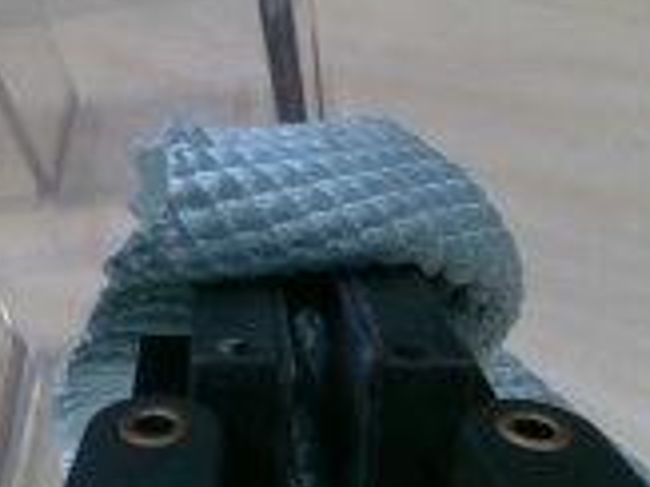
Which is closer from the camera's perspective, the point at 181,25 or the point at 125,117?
the point at 125,117

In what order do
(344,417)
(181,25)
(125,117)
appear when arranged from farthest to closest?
(181,25)
(125,117)
(344,417)

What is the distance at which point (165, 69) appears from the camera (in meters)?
0.293

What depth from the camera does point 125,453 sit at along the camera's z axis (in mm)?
66

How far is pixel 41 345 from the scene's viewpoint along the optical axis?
0.216 meters

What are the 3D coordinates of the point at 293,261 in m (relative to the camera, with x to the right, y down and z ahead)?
(-0.004, 0.002, 0.092)

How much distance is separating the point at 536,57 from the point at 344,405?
214mm

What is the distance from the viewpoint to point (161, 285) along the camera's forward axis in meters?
0.094

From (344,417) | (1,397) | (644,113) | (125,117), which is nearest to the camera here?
(344,417)

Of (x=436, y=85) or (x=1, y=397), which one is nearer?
(x=1, y=397)

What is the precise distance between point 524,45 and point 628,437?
0.137m

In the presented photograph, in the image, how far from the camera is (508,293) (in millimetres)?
105

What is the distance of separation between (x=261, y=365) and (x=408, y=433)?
14mm

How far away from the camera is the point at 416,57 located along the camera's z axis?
0.924 feet

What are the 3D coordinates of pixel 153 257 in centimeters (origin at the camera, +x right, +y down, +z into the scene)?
(-1.8, 0.1, 9.1)

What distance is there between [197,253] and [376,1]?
23.4cm

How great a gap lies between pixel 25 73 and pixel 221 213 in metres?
0.240

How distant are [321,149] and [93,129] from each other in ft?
0.628

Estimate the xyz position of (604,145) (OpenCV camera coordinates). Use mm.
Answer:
(74, -27, 246)

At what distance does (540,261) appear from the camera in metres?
0.221

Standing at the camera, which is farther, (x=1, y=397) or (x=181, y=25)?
(x=181, y=25)

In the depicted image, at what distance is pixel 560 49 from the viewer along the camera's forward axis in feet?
0.907

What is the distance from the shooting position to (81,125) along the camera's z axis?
277 millimetres
